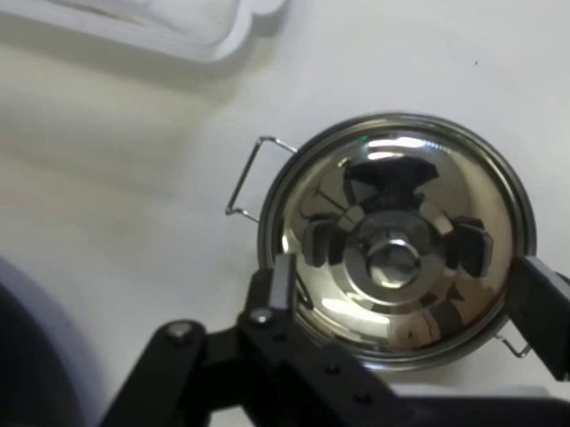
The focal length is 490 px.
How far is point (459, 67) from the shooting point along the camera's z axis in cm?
19.3

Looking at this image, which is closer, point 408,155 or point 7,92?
point 408,155

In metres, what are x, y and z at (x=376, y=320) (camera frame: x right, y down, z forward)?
(0.036, 0.042, 0.189)

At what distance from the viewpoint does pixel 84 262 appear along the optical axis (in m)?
0.24

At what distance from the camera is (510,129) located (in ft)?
0.64

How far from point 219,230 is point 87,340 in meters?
0.09

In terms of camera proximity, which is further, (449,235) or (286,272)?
(449,235)

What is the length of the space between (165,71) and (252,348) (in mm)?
142

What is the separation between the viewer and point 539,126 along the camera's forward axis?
19.3cm

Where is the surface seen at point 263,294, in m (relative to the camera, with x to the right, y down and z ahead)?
(-0.006, 0.023, 0.136)

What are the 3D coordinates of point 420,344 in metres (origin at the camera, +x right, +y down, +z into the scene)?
(0.053, 0.051, 0.187)

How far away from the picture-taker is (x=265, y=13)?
7.54 inches

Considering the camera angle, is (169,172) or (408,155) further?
(169,172)

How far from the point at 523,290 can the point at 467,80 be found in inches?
3.54

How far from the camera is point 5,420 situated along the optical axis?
0.706 ft

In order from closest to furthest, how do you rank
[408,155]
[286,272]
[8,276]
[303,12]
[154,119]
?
[286,272] < [408,155] < [303,12] < [154,119] < [8,276]

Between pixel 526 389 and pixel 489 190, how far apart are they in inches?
4.03

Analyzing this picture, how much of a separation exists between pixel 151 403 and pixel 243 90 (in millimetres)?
147

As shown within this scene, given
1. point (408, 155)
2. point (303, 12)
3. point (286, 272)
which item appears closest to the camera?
point (286, 272)

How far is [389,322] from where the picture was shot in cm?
18.8

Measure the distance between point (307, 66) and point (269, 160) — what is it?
0.04 m

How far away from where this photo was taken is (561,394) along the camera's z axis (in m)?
0.22

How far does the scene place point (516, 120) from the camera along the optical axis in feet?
0.64
